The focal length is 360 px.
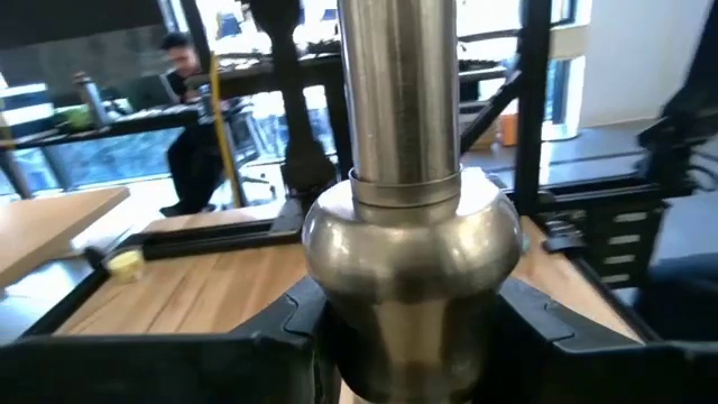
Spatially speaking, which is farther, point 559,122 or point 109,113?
point 559,122

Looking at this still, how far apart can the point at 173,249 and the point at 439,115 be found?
70.8 centimetres

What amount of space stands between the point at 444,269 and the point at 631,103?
3704 millimetres

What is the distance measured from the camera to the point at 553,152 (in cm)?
273.8

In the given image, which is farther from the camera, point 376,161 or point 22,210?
point 22,210

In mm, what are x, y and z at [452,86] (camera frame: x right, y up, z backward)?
(16, 21, -65)

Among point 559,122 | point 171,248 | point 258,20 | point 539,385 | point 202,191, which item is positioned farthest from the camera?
point 559,122

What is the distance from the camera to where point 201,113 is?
172.1cm

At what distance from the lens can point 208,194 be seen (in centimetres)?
234.7

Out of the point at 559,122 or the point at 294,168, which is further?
the point at 559,122

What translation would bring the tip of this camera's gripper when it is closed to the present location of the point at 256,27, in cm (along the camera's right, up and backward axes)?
(-15.2, 25.7, -37.5)

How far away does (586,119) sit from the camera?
301.0cm

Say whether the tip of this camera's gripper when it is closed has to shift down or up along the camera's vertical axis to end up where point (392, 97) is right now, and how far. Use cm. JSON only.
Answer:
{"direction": "up", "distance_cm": 3.8}

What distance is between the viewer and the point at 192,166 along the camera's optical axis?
224.8 cm

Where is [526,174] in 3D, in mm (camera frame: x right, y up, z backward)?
(267, 49, -587)

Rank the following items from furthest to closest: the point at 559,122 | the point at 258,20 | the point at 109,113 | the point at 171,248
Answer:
the point at 559,122
the point at 109,113
the point at 171,248
the point at 258,20

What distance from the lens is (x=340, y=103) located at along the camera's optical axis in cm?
87.0

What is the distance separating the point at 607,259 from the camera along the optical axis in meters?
0.658

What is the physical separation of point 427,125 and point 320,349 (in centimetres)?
4.5

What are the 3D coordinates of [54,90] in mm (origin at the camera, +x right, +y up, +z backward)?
(-1508, 561, -1762)

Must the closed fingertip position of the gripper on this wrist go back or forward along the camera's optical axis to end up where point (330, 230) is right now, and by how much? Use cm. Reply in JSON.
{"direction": "back", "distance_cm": 3.9}

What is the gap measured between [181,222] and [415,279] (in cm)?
81.4

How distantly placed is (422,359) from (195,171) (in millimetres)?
2439

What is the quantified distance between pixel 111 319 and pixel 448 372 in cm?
61.3

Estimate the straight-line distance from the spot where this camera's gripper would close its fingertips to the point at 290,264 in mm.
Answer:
512

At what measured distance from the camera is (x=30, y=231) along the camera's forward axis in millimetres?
672

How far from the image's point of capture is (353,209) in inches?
2.77
